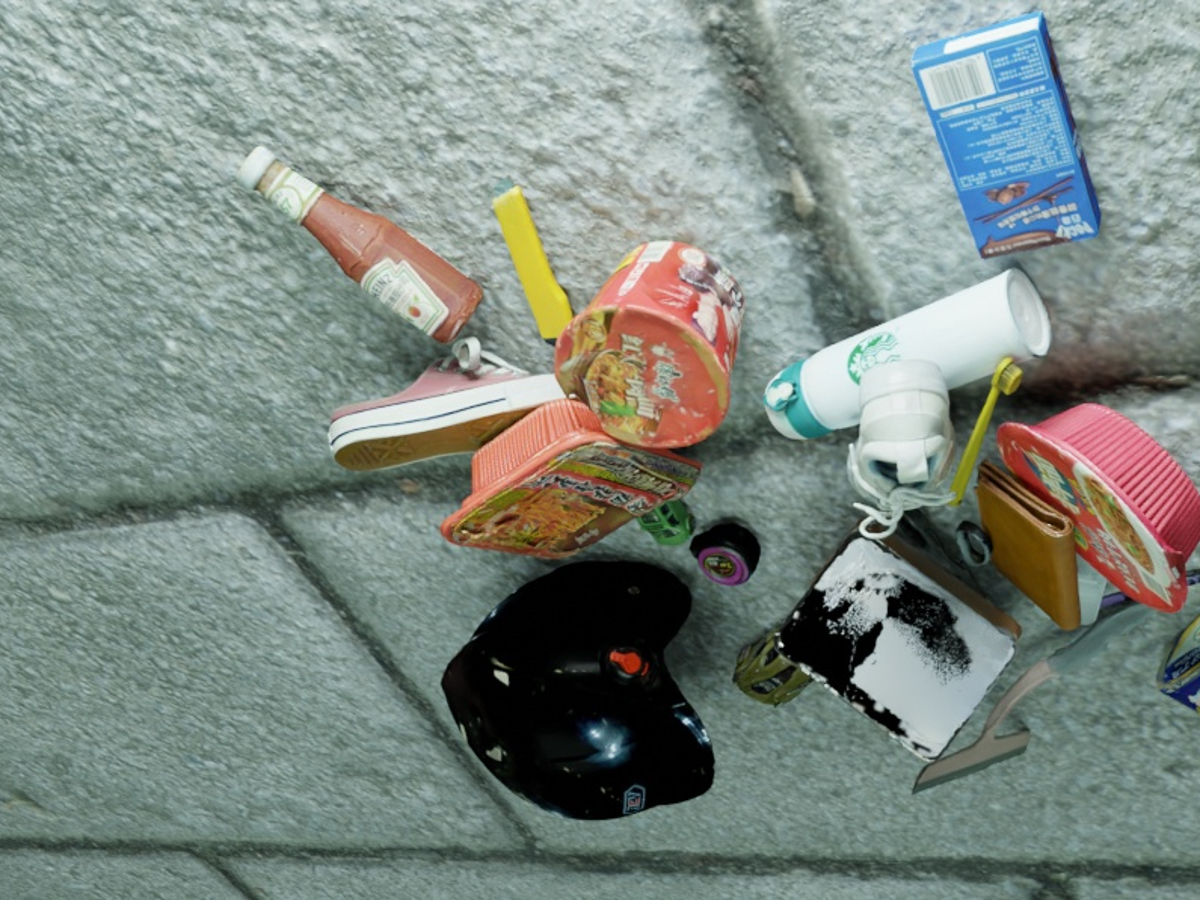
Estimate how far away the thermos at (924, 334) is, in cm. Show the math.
Edge pixels: (769, 421), (1044, 305)
Real size across the line of sight: about 22.7 cm
Size in pixels = sqrt((1044 - 769)^2 + (421 - 305)^2) = 298 px
Focal length: about 1390 px
Distance = focal length * real size / size in pixels = 1390 * 22.7 / 298 = 105.9 cm
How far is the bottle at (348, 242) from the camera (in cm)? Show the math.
Edge pixels: (244, 160), (468, 322)
Real size across the line of sight: about 22.1 cm
Size in pixels = sqrt((468 - 244)^2 + (322 - 160)^2) = 276 px
Distance = focal length * real size / size in pixels = 1390 * 22.1 / 276 = 111.3 cm
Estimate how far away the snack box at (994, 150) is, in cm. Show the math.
Edge pixels: (971, 31), (1035, 249)
Real size across the line of sight: about 15.1 cm
Size in pixels = sqrt((1035 - 971)^2 + (249 - 31)^2) = 227 px
Distance = focal length * real size / size in pixels = 1390 * 15.1 / 227 = 92.5 cm
